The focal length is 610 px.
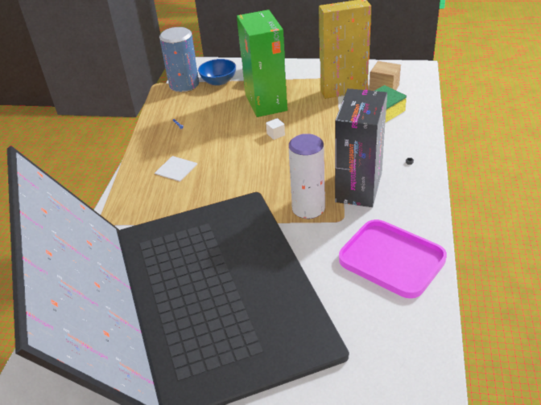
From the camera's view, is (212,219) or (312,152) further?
(212,219)

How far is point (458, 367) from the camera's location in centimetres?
75.5

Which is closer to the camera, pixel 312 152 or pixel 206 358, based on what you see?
pixel 206 358

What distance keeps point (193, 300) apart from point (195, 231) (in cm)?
14.3

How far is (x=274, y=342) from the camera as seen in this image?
78.7 cm

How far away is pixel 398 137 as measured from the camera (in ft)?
3.727

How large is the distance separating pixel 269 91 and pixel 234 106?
0.329 ft

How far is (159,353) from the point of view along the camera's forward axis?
78.7 cm

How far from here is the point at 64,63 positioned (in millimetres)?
2449

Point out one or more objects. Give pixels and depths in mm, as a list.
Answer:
- bowl (217,71): 1355 mm
- can (307,175): 918 mm
- cube (275,128): 1143 mm

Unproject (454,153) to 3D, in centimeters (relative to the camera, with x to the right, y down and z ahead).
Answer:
(67.2, -17.8, 223.4)

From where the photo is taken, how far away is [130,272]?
2.951 ft

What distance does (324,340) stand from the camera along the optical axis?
785mm

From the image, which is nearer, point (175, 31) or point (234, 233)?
point (234, 233)

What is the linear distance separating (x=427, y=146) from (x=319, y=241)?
1.027 feet

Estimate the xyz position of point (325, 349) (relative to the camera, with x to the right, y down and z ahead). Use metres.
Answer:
(0.070, 0.187, 0.774)

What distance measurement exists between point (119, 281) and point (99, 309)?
0.105 m

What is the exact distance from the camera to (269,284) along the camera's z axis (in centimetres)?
86.3
